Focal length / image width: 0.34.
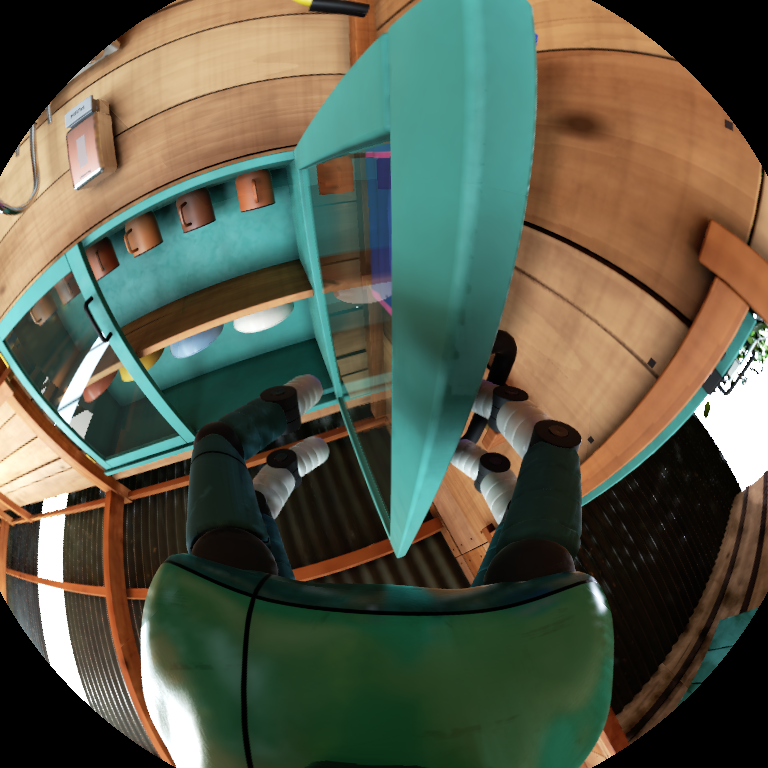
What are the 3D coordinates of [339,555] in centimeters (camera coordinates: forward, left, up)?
(92.7, 18.6, -71.5)

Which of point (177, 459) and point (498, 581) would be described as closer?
point (498, 581)

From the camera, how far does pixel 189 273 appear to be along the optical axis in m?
0.55

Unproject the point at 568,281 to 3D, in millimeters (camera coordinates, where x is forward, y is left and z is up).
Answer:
(236, -213, 118)

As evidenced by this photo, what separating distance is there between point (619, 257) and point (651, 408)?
151 millimetres

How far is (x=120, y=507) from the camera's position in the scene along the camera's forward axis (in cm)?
82.6

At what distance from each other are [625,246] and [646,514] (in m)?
1.70

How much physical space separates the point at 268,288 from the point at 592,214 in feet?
2.00

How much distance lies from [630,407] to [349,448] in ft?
3.98

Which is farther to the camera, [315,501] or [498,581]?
[315,501]

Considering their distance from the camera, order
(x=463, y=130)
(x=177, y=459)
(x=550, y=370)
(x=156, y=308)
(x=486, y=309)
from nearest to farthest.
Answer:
(x=463, y=130) → (x=486, y=309) → (x=550, y=370) → (x=156, y=308) → (x=177, y=459)

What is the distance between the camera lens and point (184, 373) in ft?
2.42

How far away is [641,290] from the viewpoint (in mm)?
153

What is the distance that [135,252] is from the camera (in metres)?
0.34

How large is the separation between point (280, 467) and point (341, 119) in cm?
16.7

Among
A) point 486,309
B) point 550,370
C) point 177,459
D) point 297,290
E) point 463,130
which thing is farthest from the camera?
point 177,459

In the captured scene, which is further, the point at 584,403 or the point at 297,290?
the point at 297,290

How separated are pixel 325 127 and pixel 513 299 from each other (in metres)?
0.32

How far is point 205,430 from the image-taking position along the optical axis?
7.2cm

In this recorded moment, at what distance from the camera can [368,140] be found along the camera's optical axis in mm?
67

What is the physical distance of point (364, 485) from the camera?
3.788 feet

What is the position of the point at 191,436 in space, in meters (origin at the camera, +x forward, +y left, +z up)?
(0.590, 0.539, -0.147)

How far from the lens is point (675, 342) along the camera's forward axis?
5.16 inches
